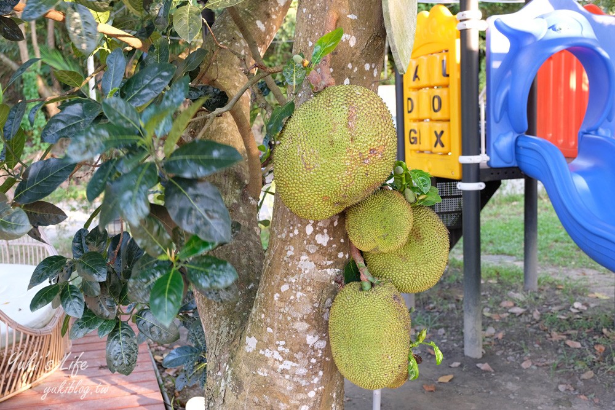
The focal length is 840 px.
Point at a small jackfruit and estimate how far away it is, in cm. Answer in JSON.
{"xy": [334, 151], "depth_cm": 221.2}
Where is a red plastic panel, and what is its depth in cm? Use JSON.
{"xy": [562, 99], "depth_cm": 423.1}
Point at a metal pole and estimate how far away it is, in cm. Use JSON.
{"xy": [531, 210], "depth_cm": 453.6}
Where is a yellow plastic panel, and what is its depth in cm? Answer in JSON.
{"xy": [434, 96], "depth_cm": 410.3}
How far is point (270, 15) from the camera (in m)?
2.75
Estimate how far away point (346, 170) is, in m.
2.22
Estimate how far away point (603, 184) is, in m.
3.58
